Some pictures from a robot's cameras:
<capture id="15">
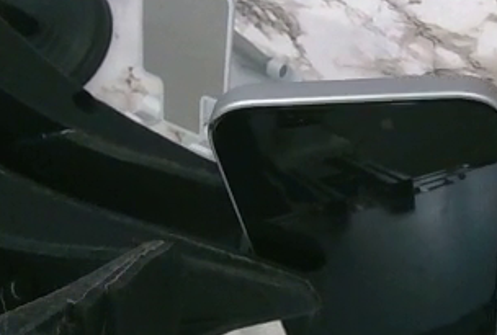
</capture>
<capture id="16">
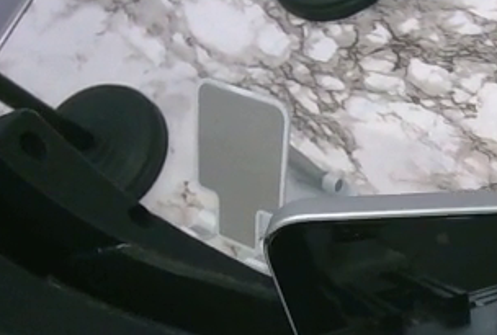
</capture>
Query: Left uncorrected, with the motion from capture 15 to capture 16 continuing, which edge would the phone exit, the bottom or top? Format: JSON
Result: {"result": "bottom"}
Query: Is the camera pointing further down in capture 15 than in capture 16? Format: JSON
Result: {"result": "yes"}
